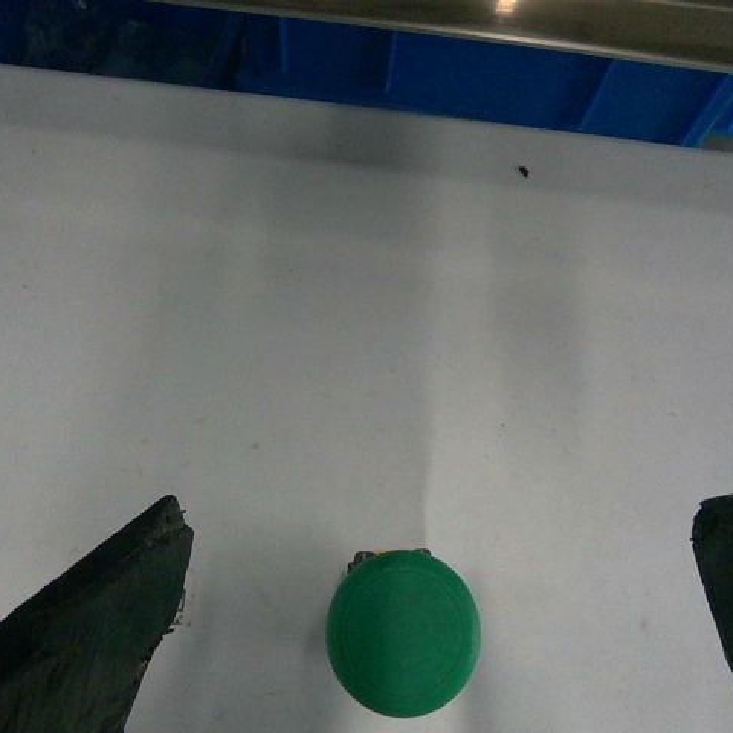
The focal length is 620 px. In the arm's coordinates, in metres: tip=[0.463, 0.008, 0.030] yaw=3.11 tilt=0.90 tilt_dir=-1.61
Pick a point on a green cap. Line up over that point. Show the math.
Green cap: pixel (403, 632)
Going straight down, the gripper lands at: (419, 547)
Offset right in the image ≈ -0.003 m
Offset up in the image ≈ -0.020 m
Image right, in the arm's axes = (cos(yaw), sin(yaw)) = (cos(3.11), sin(3.11)) = (-1.000, 0.032)
Image up, in the arm's axes = (-sin(yaw), cos(yaw)) = (-0.032, -1.000)
Move = offset right × image right + offset up × image up = -0.003 × (-1.000, 0.032) + (-0.020) × (-0.032, -1.000) = (0.004, 0.020) m
Goal = tip + move = (0.463, 0.008) + (0.004, 0.020) = (0.467, 0.028) m
Length of the move = √(0.004² + 0.020²) = 0.02040 m
Lined up before the move (within 0.02 m)? 0.02040 ≥ 0.02, so no
